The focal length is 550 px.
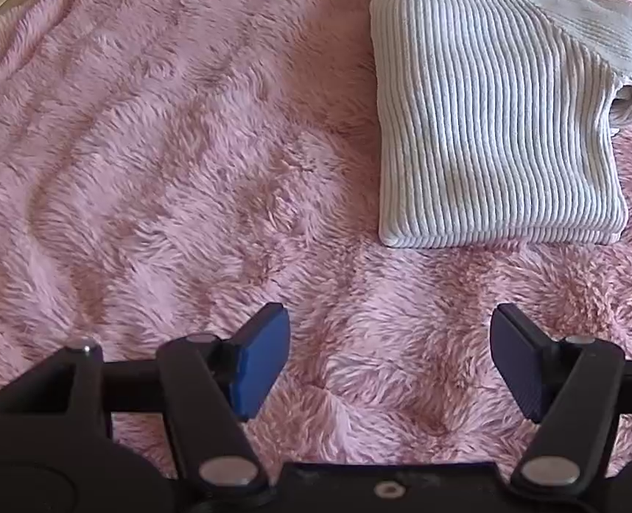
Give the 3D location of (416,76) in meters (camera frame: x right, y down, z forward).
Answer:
(0.062, -0.112, 0.328)

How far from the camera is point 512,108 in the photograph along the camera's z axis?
324 millimetres

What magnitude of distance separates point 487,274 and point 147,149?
23.3 centimetres

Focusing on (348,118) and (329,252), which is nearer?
(329,252)

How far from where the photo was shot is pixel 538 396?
0.326ft

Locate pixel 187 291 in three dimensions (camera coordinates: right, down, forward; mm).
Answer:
(-75, 21, 317)

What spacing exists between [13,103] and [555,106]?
417 millimetres

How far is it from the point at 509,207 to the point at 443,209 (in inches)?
1.55

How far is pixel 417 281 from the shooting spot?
31.6 centimetres

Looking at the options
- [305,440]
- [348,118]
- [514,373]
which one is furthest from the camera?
[348,118]

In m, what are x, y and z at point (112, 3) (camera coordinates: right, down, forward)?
(-0.194, -0.222, 0.442)

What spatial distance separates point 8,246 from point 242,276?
6.40 inches

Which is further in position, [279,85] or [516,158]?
[279,85]

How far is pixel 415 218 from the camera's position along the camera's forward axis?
1.051 feet

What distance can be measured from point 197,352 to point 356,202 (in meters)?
0.25

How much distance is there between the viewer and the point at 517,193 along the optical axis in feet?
1.02

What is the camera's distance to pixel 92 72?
1.299 ft

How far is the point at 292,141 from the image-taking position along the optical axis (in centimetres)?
36.2

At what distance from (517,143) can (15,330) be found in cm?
33.1

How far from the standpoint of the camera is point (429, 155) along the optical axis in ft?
1.06

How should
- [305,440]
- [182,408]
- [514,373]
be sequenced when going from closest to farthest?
[182,408] < [514,373] < [305,440]

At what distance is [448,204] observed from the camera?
31.7 cm

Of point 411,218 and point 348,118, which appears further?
point 348,118
